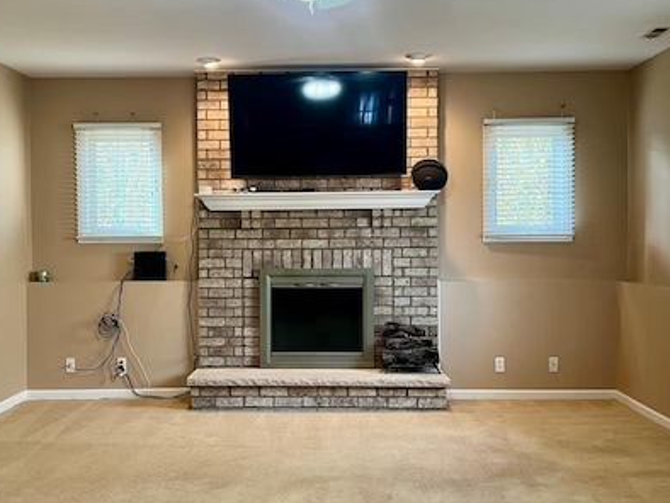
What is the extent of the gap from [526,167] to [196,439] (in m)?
3.37

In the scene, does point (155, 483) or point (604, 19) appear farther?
point (604, 19)

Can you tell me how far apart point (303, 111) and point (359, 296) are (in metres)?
1.56

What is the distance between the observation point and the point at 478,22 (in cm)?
453

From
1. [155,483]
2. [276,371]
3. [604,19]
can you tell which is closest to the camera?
[155,483]

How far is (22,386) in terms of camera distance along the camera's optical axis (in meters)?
5.74

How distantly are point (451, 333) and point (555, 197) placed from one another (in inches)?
55.0

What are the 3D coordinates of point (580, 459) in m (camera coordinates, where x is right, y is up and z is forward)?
(1.44, -1.23, 4.24)

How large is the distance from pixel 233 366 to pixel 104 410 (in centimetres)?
106

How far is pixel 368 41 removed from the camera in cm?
499

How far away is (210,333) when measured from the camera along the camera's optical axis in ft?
19.0

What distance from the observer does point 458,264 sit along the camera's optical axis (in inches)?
234

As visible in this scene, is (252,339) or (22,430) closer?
(22,430)

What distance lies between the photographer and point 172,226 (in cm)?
591

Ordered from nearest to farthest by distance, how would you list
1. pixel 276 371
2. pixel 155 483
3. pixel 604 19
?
pixel 155 483 < pixel 604 19 < pixel 276 371

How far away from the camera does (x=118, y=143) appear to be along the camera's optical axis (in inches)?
231

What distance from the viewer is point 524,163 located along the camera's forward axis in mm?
5891

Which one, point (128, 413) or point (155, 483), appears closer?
point (155, 483)

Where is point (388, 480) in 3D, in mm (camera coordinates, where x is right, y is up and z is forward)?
(286, -1235, 3842)

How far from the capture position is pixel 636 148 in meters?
5.78

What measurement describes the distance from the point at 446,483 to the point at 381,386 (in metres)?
1.59

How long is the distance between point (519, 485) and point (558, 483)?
0.22 meters

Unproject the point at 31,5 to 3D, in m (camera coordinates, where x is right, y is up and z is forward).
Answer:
(-1.73, 1.40, 4.00)
